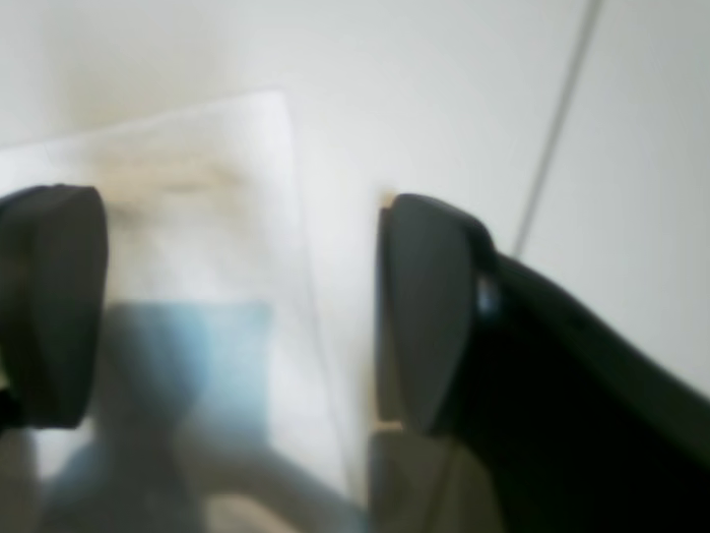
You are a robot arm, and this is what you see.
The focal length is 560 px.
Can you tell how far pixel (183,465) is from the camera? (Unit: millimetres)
112
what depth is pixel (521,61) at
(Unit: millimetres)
128
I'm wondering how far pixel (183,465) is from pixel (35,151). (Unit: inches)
2.9
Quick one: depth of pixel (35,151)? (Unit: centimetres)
10.6
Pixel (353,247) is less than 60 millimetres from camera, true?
No
